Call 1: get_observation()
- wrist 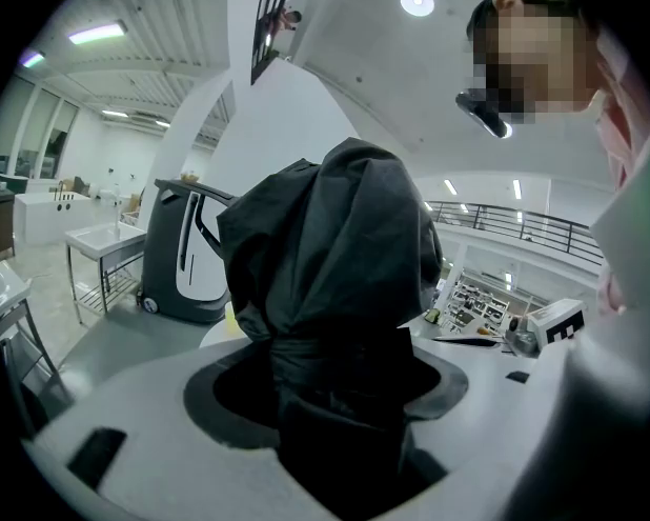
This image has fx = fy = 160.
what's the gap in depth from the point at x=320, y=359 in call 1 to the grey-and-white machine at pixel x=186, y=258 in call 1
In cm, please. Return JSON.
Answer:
{"answer_cm": 85.3}
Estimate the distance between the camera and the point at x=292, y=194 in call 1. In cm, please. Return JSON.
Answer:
{"answer_cm": 8.7}
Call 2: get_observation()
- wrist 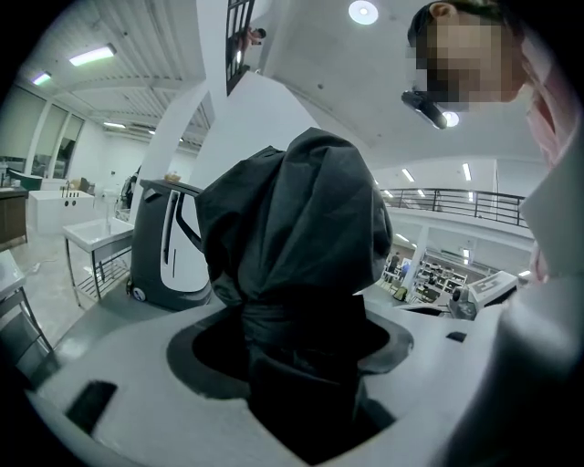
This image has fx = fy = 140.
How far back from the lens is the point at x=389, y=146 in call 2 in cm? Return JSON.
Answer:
{"answer_cm": 464.6}
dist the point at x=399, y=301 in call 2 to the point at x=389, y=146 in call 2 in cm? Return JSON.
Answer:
{"answer_cm": 599.5}
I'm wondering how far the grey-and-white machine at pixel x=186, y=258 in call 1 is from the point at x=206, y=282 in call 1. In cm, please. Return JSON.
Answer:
{"answer_cm": 23.3}
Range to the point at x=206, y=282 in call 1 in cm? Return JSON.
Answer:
{"answer_cm": 104.8}
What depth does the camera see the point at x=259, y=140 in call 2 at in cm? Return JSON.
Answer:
{"answer_cm": 212.8}
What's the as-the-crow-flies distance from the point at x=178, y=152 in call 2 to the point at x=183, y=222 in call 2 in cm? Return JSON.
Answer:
{"answer_cm": 430.9}
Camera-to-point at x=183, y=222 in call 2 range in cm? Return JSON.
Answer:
{"answer_cm": 85.3}
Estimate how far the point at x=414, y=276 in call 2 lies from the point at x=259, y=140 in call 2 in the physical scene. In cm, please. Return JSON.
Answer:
{"answer_cm": 540.0}
